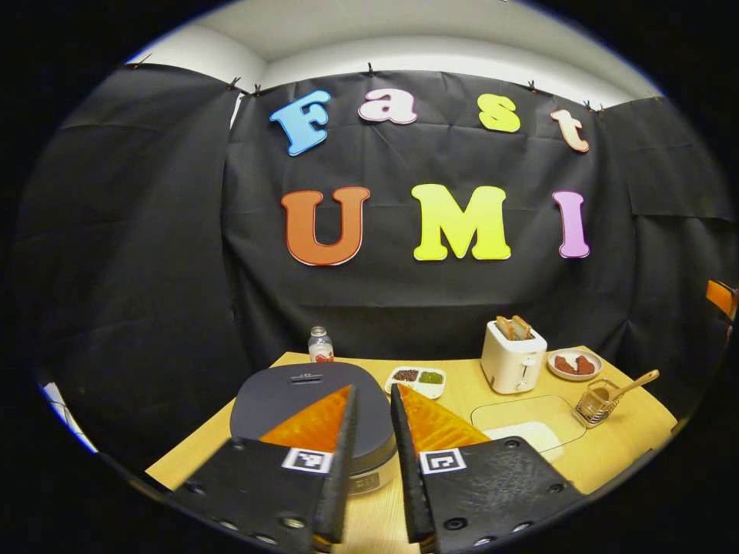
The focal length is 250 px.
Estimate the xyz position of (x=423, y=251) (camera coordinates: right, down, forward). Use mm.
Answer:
(180, -98, 796)

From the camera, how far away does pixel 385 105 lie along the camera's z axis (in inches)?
29.10

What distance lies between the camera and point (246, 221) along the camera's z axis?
819mm

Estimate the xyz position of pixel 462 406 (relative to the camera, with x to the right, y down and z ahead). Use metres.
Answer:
(0.214, 0.351, 0.476)

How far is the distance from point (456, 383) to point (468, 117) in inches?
41.96

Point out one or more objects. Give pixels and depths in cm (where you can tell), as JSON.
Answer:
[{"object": "wooden table", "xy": [610, 453]}, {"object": "chopstick holder", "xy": [594, 404]}, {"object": "wooden spoon", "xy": [642, 380]}, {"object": "lid button", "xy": [305, 378], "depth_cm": 34.4}, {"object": "rice cooker", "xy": [276, 398], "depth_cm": 27.9}]

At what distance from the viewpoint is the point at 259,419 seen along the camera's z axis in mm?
225

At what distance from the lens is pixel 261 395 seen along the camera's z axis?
283 mm

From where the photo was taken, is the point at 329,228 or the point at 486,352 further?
the point at 329,228

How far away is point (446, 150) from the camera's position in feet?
2.458

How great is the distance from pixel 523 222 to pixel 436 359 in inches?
25.55

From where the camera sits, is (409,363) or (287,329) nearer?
(409,363)

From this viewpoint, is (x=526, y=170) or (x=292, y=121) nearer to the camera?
(x=526, y=170)

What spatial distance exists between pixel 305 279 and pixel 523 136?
1071 millimetres

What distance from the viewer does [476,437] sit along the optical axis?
70 mm

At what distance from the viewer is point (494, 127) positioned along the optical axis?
0.695 metres

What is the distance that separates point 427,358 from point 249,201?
0.937 meters

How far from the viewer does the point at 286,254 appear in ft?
2.756
